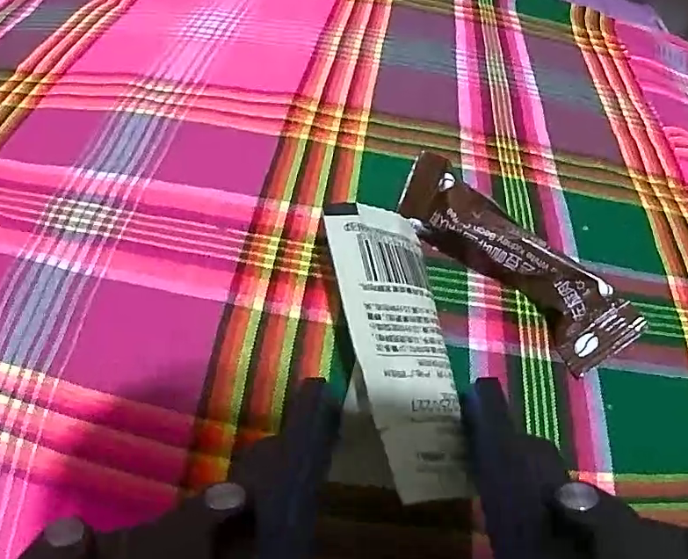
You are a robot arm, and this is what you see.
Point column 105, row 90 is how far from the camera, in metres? About 0.202 m.
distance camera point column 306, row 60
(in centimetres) About 22.6 cm.
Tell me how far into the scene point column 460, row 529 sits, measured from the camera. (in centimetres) About 11.4 cm.
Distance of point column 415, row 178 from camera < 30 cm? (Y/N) Y.
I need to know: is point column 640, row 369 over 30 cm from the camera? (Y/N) N.
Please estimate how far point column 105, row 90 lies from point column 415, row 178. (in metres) About 0.139 m.
